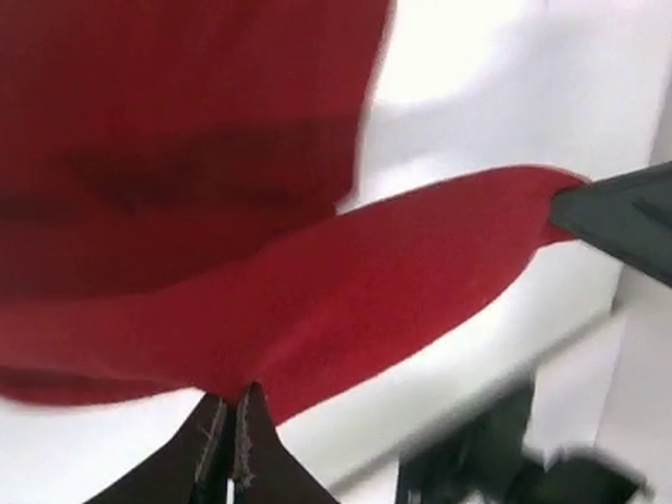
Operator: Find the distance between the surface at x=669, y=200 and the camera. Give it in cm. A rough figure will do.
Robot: 30 cm.
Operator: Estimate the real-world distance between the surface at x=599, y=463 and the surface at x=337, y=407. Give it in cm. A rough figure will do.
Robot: 23 cm.
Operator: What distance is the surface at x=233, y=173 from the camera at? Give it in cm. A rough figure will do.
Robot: 34 cm.
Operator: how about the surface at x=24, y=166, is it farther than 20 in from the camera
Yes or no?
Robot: No.
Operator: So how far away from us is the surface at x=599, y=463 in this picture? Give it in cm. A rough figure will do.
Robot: 55 cm.
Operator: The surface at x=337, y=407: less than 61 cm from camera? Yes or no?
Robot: Yes.
